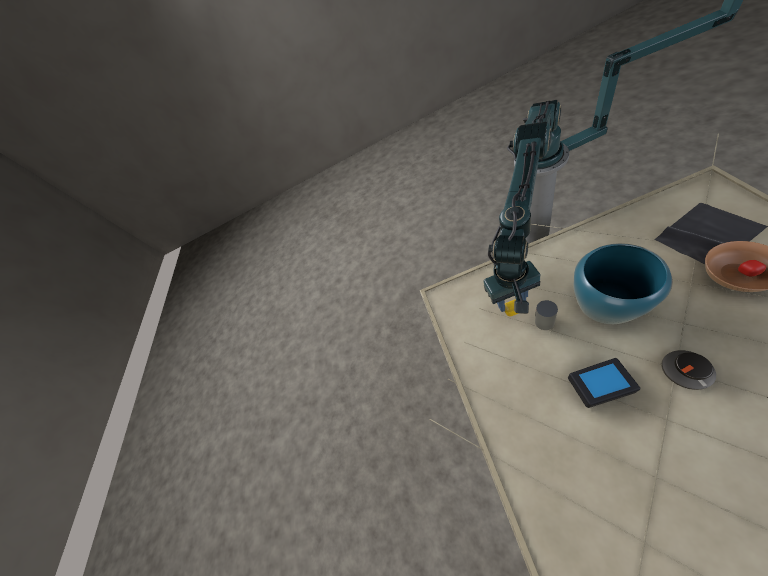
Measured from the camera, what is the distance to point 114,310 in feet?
9.742

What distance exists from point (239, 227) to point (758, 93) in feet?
14.772

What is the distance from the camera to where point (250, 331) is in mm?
2468

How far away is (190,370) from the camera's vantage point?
2.493 metres

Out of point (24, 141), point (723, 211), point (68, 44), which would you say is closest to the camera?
point (723, 211)

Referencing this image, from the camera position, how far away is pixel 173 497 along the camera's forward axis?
1919 millimetres

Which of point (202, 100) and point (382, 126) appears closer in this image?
point (202, 100)

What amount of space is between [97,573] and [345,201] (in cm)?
326.0

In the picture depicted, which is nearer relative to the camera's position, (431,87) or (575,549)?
(575,549)

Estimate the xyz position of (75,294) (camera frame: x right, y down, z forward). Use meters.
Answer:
(-2.907, 0.061, 2.708)

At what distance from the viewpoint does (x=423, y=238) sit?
228.6 cm

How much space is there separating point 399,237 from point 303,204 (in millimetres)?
1406

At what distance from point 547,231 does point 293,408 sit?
6.007ft

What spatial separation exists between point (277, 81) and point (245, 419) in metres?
2.917

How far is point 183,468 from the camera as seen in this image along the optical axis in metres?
2.007

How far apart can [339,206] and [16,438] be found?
117.95 inches

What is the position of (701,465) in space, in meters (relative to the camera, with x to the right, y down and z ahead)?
(0.720, 0.402, 0.652)

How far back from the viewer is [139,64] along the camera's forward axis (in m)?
2.376

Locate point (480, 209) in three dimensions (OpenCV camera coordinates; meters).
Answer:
(0.746, -0.607, 2.223)

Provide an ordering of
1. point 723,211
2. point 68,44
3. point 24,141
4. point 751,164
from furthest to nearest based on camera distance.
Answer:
point 24,141 > point 68,44 > point 751,164 > point 723,211

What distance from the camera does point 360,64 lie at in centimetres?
271.3

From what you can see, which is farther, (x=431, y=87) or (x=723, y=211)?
(x=431, y=87)

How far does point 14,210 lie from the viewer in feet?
8.330
